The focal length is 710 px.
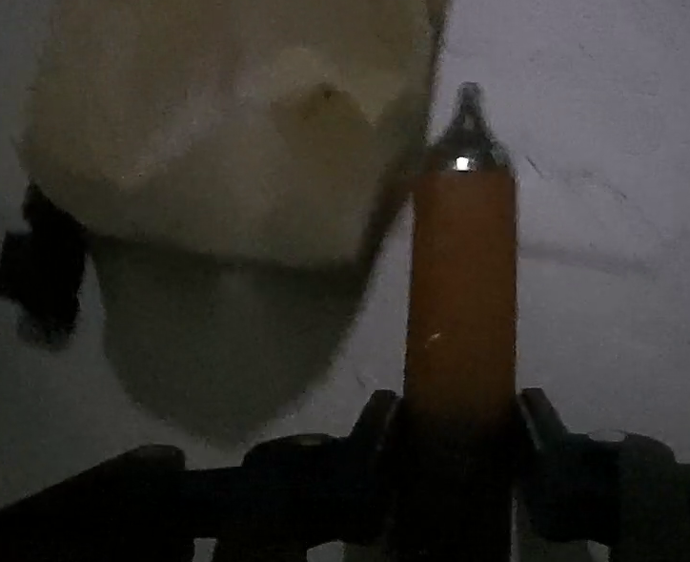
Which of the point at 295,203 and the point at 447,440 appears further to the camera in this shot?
the point at 295,203

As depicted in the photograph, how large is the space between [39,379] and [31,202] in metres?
0.053

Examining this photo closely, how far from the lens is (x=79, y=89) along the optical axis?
13.1 centimetres

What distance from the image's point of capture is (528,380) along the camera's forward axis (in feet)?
0.566

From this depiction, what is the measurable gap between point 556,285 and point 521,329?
0.049 ft

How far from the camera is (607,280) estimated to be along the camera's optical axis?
6.93 inches

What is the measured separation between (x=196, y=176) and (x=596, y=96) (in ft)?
0.389

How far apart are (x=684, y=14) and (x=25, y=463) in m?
0.247

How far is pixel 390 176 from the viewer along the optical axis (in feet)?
0.591

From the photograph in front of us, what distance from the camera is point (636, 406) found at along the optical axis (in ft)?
0.546

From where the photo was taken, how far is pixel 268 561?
7.0cm

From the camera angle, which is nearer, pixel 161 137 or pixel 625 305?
pixel 161 137

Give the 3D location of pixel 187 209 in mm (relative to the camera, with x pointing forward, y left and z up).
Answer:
(147, 34, 15)

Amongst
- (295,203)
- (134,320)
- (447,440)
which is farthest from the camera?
(134,320)

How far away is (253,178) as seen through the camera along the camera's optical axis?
15.0 cm

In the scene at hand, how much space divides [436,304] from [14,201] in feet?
0.523

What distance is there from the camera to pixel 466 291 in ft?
0.429

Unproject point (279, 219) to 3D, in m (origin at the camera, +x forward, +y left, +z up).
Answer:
(0.157, 0.015, 0.013)

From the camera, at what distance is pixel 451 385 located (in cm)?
12.7

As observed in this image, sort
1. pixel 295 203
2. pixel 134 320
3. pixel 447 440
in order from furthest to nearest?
pixel 134 320 → pixel 295 203 → pixel 447 440

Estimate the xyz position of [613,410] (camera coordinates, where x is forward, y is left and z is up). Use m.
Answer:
(0.167, -0.067, -0.034)

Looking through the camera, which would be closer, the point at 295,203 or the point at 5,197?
the point at 295,203

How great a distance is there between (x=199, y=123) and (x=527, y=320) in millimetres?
95
